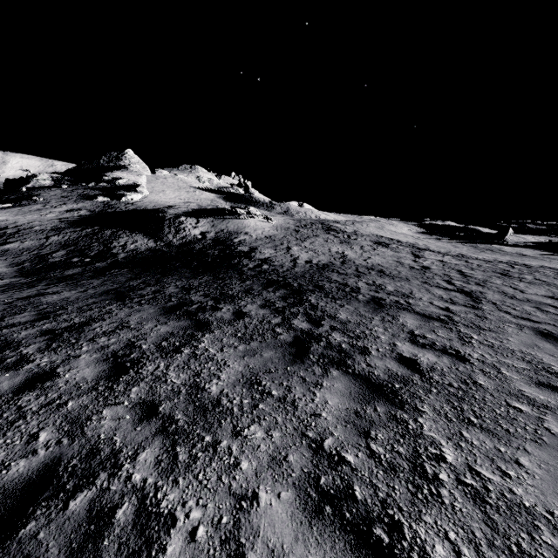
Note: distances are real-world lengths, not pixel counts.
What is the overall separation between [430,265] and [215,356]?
1528 cm

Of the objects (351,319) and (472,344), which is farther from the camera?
(351,319)

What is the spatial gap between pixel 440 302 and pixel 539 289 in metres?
6.16

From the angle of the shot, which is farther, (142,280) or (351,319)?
(142,280)

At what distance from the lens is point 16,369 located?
4.41 m

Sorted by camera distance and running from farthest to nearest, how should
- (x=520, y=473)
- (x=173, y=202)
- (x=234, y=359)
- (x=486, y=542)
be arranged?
1. (x=173, y=202)
2. (x=234, y=359)
3. (x=520, y=473)
4. (x=486, y=542)

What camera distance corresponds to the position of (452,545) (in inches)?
82.1

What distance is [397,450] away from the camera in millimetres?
2959

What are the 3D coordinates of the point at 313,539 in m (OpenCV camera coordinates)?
(0.26, 1.95, 2.09)

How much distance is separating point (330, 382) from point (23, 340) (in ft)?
19.6

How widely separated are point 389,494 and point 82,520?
252 cm

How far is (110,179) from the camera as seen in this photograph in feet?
184

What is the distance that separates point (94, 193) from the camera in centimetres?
4797

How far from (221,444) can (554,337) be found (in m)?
7.60

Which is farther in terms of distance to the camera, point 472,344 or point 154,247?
point 154,247

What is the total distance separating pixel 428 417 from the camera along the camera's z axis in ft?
11.5

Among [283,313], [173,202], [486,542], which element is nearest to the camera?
[486,542]

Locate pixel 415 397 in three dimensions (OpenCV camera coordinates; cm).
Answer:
(191, 165, 390)

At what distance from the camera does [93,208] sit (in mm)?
39469

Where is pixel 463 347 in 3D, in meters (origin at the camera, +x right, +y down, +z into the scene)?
(3.68, 1.36, 5.56)

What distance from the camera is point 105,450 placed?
284 centimetres

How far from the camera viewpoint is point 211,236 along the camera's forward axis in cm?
2702

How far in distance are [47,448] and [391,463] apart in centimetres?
350
